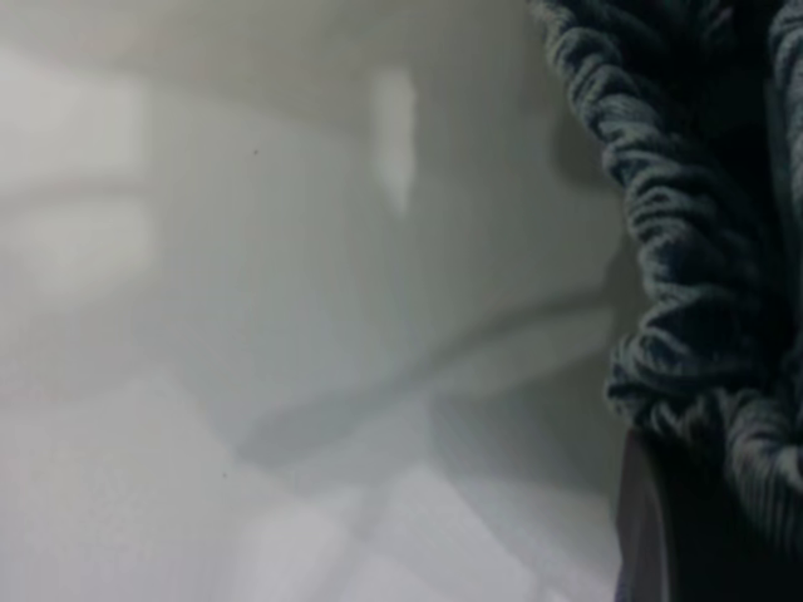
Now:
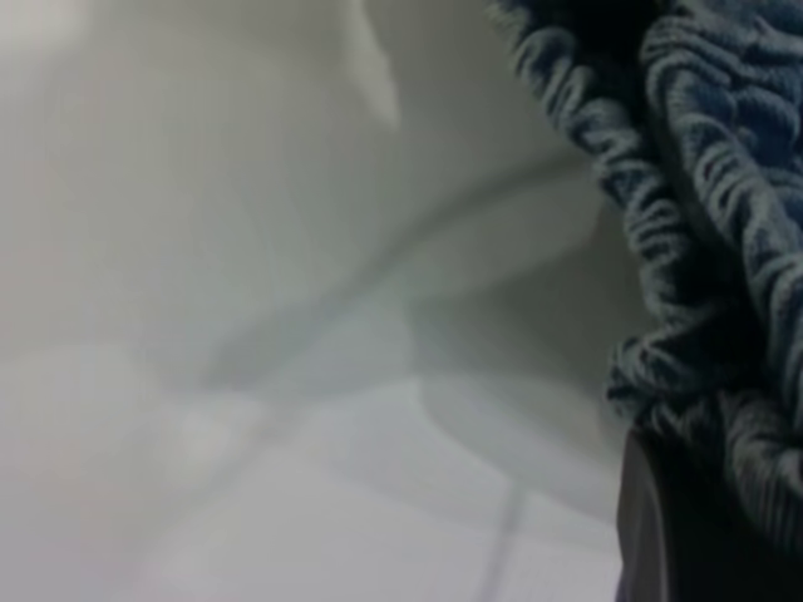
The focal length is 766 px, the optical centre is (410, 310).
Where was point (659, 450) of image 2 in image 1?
on the gripper
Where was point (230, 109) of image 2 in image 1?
[306, 289]
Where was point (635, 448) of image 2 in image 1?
on the gripper
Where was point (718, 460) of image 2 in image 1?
on the gripper
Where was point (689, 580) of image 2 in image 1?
on the gripper
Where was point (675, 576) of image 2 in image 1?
on the gripper
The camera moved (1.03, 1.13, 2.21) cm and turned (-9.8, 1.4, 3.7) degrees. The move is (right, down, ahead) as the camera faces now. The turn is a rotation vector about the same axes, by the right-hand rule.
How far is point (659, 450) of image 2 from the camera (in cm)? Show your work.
Match in image 1: it moves with the camera, so can't triangulate
Estimated depth ≈ 11.7 cm
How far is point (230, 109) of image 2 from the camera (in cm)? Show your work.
Match in image 1: (306, 289)
Lens distortion: small
Corrected for the turn = (306, 289) rotated by (9.8, -1.4, -3.7) degrees = (279, 163)
Shift in y = 163 - 109 = 54 px
Pixels from centre = 163 - 310 = -147 px
Depth = (focal length * move down - pixels from centre * move ahead) / shift = (766 * 1.13 - (-147) * 2.21) / 54 = (865.58 - (-324.87)) / 54 = 1190.45 / 54 = 22.0 cm
